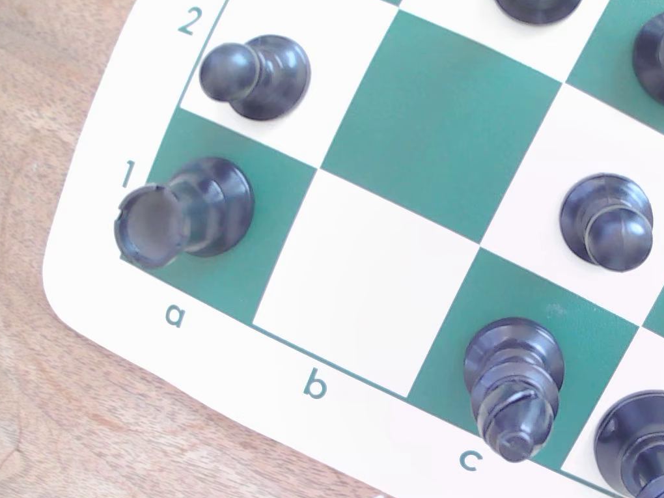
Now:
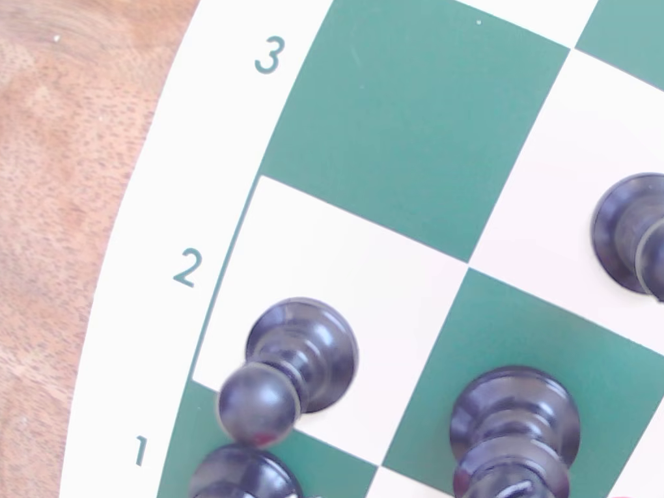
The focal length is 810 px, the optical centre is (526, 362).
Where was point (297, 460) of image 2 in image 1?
[254, 168]
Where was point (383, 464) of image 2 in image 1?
[323, 168]
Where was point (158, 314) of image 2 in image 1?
[162, 58]
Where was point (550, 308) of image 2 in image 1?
[461, 39]
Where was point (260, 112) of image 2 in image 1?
out of view
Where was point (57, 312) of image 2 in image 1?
[81, 70]
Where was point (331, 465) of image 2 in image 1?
[281, 170]
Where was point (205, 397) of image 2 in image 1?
[189, 121]
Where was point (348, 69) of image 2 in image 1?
out of view
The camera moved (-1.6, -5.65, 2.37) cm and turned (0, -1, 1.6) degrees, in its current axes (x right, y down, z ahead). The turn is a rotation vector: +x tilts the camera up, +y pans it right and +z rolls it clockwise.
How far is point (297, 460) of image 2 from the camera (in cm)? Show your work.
In image 1: (254, 168)
Lens distortion: too large to triangulate
Estimated depth: about 13.4 cm
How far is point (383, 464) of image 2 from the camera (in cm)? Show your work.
In image 1: (323, 168)
Lens distortion: too large to triangulate
Estimated depth: about 13.5 cm
